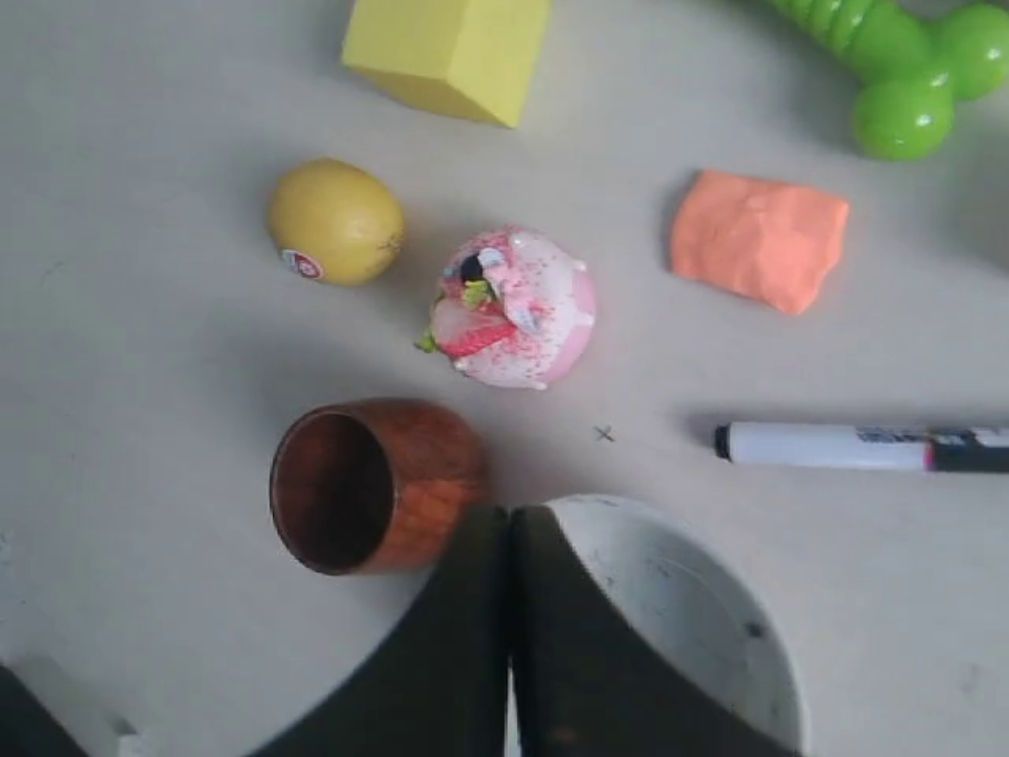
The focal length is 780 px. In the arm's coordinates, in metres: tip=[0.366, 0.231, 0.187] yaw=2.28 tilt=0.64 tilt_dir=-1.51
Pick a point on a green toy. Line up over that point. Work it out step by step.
Green toy: at (916, 63)
Where the gripper would land: (762, 447)
Offset right in the image: about 0.048 m
Offset up in the image: about 0.133 m
Image right, in the arm's axes = (cos(yaw), sin(yaw)) = (cos(2.28), sin(2.28)) = (-0.651, 0.759)
Image up, in the arm's axes = (-sin(yaw), cos(yaw)) = (-0.759, -0.651)
Move = offset right * image right + offset up * image up = 0.048 * (-0.651, 0.759) + 0.133 * (-0.759, -0.651) = (-0.132, -0.050) m
Goal = tip + move = (0.366, 0.231) + (-0.132, -0.050) = (0.234, 0.181) m
Length of the move = sqrt((-0.132)^2 + (-0.050)^2) = 0.141 m
Already lined up (within 0.02 m)? 0.141 >= 0.02, so no
